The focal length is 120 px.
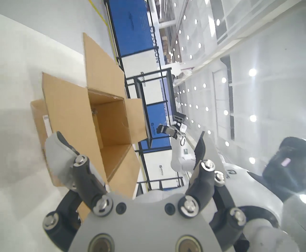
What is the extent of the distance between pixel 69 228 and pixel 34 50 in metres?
0.44

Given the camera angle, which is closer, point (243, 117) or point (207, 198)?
point (207, 198)

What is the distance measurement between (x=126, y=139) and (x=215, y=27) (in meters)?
5.52

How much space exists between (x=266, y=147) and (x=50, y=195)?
5195mm

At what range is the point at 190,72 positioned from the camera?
5.39 metres

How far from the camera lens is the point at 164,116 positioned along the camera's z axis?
3333 millimetres

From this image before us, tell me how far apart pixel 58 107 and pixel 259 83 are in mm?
5021

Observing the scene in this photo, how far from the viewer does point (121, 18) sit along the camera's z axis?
2695mm

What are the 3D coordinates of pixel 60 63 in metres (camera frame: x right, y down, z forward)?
(-0.292, -0.218, 0.371)

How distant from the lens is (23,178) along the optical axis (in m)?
0.22

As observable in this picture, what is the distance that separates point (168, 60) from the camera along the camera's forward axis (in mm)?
5332

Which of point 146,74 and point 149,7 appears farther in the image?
point 149,7

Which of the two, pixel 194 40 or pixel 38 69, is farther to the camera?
pixel 194 40

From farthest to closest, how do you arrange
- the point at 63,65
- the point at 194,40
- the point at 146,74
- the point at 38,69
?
the point at 194,40, the point at 146,74, the point at 63,65, the point at 38,69

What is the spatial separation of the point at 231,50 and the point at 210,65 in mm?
1023

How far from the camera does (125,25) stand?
2734 millimetres

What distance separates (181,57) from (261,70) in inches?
128.09

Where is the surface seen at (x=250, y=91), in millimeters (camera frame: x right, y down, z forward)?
(3501, -1210, 3644)

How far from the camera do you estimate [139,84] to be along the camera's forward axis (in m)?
1.22

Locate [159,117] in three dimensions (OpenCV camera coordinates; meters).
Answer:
(0.374, -0.299, 3.356)

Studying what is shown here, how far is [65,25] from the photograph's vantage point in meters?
1.24

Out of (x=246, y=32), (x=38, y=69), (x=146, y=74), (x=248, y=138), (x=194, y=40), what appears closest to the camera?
(x=38, y=69)

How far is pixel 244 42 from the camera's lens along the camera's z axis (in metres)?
3.42
